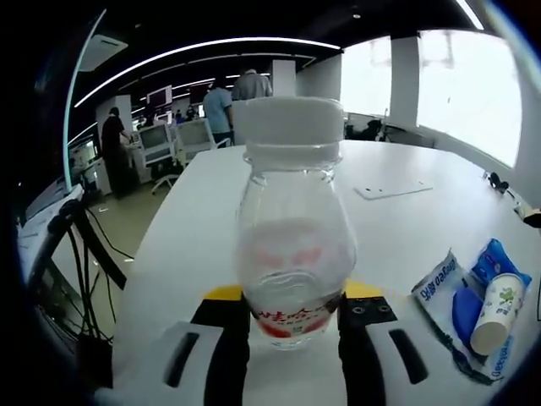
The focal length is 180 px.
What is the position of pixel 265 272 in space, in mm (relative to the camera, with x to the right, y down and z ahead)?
(-9, 26, 68)

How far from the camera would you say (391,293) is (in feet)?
0.549

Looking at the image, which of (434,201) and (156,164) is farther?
(156,164)

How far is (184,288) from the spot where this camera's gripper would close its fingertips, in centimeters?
14.0

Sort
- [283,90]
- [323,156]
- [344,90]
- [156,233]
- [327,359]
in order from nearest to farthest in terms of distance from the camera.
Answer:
[323,156] < [327,359] < [156,233] < [344,90] < [283,90]

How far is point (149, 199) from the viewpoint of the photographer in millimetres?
2036

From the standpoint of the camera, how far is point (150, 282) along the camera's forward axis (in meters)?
0.171

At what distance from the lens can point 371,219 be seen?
0.293 meters

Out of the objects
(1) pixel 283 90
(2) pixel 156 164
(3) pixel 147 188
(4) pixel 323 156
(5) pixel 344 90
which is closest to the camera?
(4) pixel 323 156

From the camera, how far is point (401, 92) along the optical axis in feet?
6.866

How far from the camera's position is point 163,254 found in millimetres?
218

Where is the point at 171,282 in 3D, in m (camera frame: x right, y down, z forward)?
(-0.150, 0.095, 0.180)

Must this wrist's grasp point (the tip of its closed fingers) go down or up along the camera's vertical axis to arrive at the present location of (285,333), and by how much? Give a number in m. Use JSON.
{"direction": "down", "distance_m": 0.022}

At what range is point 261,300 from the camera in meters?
0.073

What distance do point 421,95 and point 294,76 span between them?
13.375ft

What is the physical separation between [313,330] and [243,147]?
2.527ft

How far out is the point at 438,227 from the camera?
0.259 metres

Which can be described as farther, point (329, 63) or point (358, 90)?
point (329, 63)

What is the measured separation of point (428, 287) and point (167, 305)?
1.007 ft

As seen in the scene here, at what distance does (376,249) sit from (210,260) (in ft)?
0.758

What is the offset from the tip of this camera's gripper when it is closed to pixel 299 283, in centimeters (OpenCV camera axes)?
(0.7, -2.0, -5.7)

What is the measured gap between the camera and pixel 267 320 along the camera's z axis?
3.15 inches

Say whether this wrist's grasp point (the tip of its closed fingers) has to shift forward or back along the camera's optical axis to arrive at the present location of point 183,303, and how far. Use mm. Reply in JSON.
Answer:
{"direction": "forward", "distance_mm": 33}

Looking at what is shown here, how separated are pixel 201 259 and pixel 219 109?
206.4 centimetres

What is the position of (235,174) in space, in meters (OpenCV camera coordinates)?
(-0.144, -0.093, 0.473)

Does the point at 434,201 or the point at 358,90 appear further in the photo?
the point at 358,90

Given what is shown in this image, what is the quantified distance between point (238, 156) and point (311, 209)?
0.632 meters
